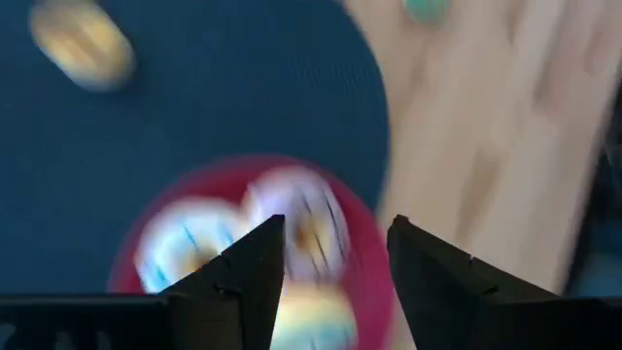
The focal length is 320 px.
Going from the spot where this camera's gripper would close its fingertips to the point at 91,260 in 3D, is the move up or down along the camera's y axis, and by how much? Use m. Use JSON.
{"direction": "down", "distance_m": 0.042}

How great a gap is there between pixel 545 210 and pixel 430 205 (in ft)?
0.425

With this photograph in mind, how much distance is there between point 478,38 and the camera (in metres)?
0.318

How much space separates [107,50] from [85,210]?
0.120m

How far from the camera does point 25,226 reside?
0.733 ft

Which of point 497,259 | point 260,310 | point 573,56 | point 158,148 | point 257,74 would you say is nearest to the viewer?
point 260,310

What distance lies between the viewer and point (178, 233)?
230 mm

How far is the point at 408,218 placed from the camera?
0.930ft

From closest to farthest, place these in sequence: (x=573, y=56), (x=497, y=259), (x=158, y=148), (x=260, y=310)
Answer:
(x=260, y=310), (x=158, y=148), (x=497, y=259), (x=573, y=56)

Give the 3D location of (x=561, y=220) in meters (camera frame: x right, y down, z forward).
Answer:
(0.253, 0.043, 0.317)

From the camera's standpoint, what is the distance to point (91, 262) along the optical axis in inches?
9.05

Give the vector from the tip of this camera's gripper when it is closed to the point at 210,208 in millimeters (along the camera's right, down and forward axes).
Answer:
(-91, 5, 138)

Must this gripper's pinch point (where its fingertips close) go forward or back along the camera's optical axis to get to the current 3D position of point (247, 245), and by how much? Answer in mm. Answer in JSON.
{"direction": "back", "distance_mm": 30}

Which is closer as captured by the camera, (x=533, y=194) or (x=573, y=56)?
(x=533, y=194)

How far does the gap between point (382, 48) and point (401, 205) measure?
0.485 feet

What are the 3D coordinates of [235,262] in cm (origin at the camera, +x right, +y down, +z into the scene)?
(-1.7, 1.9, 7.0)

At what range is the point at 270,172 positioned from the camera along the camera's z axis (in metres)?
0.261

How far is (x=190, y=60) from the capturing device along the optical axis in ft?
0.842

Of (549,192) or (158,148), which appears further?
(549,192)

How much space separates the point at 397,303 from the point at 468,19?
287mm

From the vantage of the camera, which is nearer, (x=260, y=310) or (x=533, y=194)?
(x=260, y=310)

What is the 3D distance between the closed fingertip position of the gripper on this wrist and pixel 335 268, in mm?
148

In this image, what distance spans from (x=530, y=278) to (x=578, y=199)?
10.2 cm

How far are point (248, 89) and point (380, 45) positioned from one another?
0.131 metres

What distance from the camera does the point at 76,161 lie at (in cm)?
23.4

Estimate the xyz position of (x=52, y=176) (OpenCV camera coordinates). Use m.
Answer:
(-0.192, -0.001, 0.229)

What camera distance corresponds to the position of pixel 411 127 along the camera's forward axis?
293 millimetres
